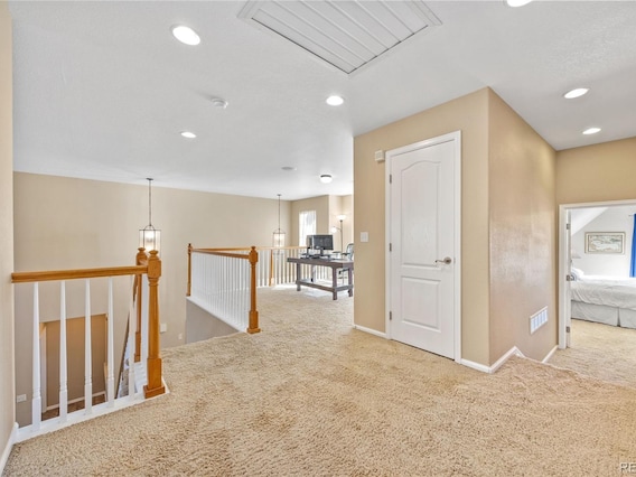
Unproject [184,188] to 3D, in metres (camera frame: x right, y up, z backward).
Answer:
(-3.18, 1.19, -7.20)

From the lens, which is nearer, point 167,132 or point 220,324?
point 167,132

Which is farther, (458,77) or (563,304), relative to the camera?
(563,304)

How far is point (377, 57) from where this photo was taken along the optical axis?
201 cm

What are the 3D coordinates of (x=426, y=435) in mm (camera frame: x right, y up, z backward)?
(620, -1121, -1639)

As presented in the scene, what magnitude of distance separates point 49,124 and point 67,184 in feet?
10.8

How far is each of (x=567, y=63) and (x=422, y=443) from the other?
268cm

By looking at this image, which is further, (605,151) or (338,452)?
(605,151)

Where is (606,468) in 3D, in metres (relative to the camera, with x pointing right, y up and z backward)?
(1.42, -1.13, -1.36)

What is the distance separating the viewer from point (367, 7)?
5.12 feet

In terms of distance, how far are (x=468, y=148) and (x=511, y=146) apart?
0.60 m

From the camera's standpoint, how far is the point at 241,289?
3789 millimetres

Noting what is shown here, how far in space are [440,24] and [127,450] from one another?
2.92 meters

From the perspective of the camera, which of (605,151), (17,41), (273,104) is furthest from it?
(605,151)

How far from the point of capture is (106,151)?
4302mm

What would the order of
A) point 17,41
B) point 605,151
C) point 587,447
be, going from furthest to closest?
point 605,151
point 17,41
point 587,447

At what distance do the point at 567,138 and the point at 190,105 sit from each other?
428cm

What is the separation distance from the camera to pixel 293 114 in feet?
9.75

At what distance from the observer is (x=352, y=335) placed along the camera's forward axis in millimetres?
3309

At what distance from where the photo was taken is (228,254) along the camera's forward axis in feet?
13.7

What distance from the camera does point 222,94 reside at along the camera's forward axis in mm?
2581

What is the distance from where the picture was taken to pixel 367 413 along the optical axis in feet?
6.06

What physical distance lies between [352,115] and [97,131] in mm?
2923
